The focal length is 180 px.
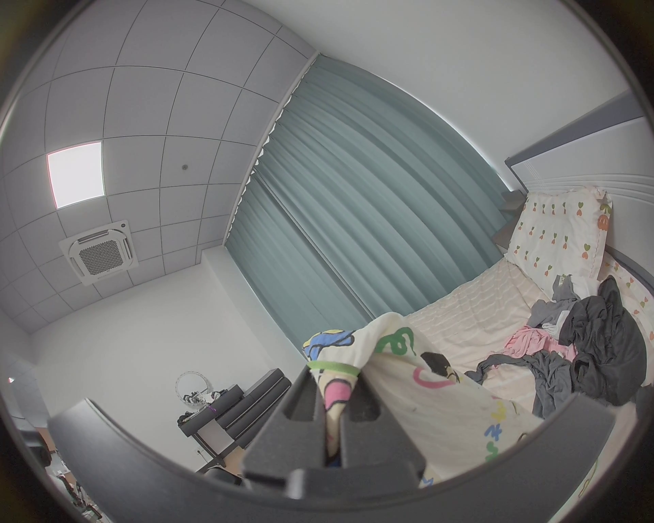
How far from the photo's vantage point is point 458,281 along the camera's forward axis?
1.276 meters

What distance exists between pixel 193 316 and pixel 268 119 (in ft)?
10.093

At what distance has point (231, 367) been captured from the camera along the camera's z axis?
2.275m

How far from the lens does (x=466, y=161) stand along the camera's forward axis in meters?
1.010

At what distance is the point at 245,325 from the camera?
257.4cm

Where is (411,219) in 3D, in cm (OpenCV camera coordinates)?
(71.6, -35.5, 136.7)

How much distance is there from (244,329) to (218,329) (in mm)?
443

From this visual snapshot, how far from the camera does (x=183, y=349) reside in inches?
79.05

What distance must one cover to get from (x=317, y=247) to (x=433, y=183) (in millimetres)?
1302

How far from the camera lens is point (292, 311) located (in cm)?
253.1

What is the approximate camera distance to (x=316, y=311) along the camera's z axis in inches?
89.28

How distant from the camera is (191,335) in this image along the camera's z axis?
221.0cm

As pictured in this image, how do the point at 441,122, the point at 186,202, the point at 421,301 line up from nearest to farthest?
the point at 441,122
the point at 421,301
the point at 186,202

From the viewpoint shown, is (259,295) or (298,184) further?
(259,295)

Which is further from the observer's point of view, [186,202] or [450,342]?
[186,202]

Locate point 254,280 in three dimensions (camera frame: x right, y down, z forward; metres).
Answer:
(-1.229, 0.323, 2.876)

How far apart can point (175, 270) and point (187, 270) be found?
0.719 ft

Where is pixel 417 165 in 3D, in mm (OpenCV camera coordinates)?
(738, -777, 1212)

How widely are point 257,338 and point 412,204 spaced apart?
2724 mm

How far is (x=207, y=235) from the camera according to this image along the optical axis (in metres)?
2.631

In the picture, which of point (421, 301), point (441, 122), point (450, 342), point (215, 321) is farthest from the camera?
point (215, 321)

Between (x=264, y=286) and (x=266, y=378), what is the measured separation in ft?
4.639

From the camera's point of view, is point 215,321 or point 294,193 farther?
point 215,321
